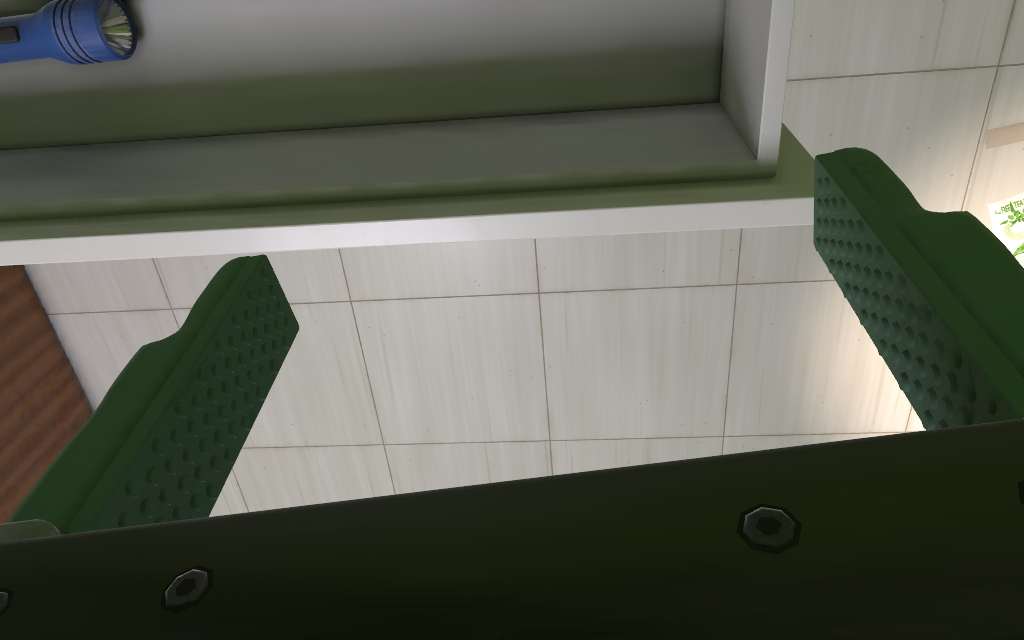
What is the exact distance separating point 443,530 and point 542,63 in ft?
1.678

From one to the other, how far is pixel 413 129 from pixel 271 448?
4.671ft

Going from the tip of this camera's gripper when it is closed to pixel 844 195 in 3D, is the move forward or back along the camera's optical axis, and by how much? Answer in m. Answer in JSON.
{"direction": "back", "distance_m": 0.028}

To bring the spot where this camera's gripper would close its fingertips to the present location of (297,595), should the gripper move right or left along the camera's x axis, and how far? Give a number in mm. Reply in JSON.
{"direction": "left", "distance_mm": 23}

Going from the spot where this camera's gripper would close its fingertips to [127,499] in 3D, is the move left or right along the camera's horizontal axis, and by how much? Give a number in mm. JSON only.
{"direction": "left", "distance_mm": 59}

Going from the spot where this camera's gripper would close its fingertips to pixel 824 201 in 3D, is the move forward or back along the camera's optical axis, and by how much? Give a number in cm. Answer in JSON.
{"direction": "back", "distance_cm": 1.9}

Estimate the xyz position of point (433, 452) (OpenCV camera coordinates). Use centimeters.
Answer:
(-18.9, 31.9, 176.7)

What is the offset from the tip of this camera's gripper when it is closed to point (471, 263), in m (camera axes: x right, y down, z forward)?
(-0.087, -0.100, 1.339)

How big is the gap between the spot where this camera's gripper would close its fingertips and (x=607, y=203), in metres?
0.285

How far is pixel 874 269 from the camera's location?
0.376 feet

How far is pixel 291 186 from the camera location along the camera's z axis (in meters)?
0.462

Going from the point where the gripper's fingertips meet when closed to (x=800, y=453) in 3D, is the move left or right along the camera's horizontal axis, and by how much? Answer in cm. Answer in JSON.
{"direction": "right", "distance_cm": 2.0}

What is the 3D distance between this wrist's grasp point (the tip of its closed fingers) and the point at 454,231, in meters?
0.289

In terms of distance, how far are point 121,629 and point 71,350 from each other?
187.7cm

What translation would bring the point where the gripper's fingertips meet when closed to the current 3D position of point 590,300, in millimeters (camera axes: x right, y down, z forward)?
(158, -26, 1368)

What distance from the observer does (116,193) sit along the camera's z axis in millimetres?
479

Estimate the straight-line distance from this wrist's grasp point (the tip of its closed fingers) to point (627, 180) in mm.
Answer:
308

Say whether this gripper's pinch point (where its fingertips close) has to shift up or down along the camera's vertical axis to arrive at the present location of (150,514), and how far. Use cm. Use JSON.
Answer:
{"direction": "down", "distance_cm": 4.3}

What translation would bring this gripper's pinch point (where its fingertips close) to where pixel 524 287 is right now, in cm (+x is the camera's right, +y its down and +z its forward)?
(2.1, -5.2, 136.1)

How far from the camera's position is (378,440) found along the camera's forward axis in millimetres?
1758
